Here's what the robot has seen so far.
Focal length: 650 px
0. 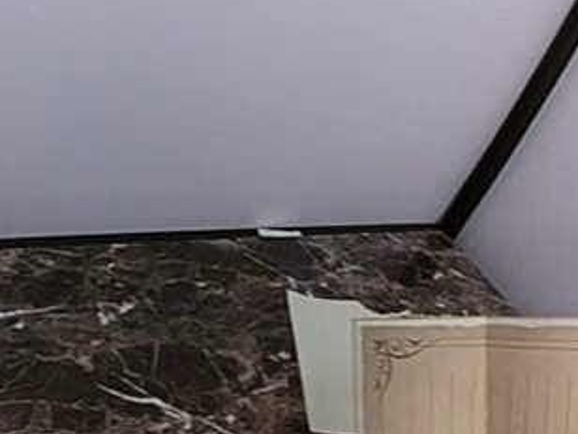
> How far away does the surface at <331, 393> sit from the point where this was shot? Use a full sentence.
The estimated depth of the surface at <331, 393> from the camera is 0.596 metres.
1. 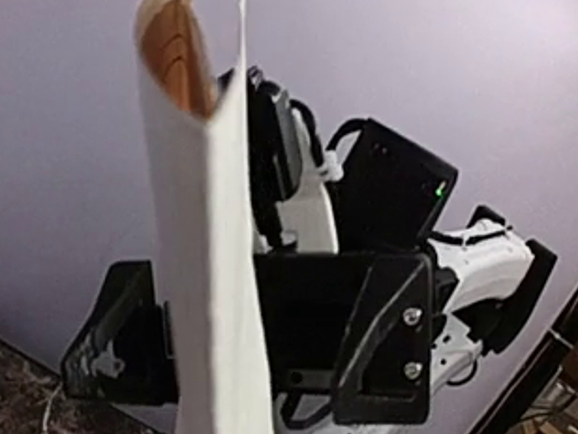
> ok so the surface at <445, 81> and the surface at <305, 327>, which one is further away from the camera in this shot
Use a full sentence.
Comparing the surface at <305, 327> and the surface at <445, 81>, the more distant object is the surface at <445, 81>.
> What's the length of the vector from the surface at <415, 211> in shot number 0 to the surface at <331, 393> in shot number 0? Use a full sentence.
The segment joining the surface at <415, 211> in shot number 0 and the surface at <331, 393> in shot number 0 has a length of 0.471 metres.
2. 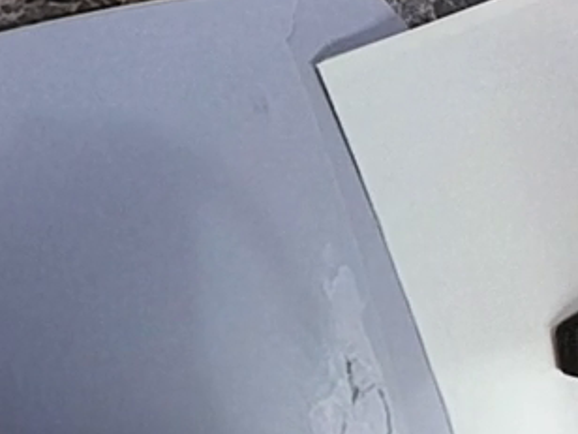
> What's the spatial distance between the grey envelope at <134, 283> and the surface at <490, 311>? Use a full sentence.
The grey envelope at <134, 283> and the surface at <490, 311> are 0.098 metres apart.
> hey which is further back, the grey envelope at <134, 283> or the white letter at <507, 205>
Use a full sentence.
When the grey envelope at <134, 283> and the white letter at <507, 205> are compared by camera distance, the farther is the white letter.
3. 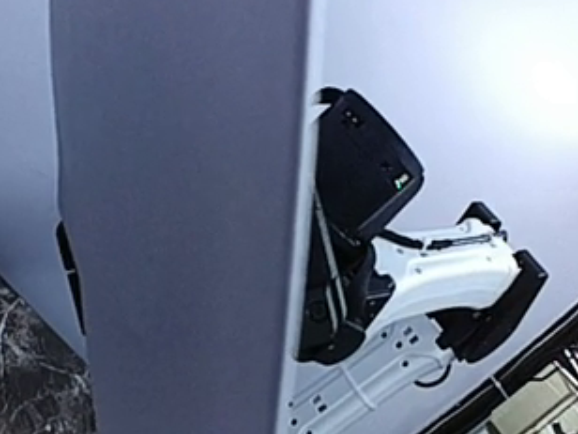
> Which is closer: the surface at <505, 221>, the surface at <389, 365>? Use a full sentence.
The nearer to the camera, of the surface at <505, 221> and the surface at <389, 365>, is the surface at <389, 365>.
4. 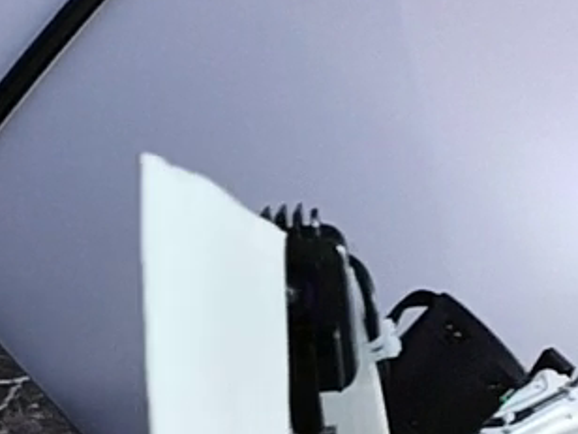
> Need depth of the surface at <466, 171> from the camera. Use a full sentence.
From the lens, the surface at <466, 171> is about 0.777 metres away.
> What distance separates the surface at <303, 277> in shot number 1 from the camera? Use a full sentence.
The range from the camera to the surface at <303, 277> in shot number 1 is 0.260 metres.
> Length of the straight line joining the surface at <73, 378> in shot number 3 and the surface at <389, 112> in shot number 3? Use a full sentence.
Measured in 3D, the distance from the surface at <73, 378> in shot number 3 to the surface at <389, 112> in shot number 3 is 0.479 metres.
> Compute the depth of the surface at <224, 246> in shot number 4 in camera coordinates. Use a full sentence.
Relative to the camera, the surface at <224, 246> in shot number 4 sits at a depth of 0.095 metres.
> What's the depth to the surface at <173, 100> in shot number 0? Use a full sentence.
In camera coordinates, the surface at <173, 100> in shot number 0 has a depth of 0.610 metres.
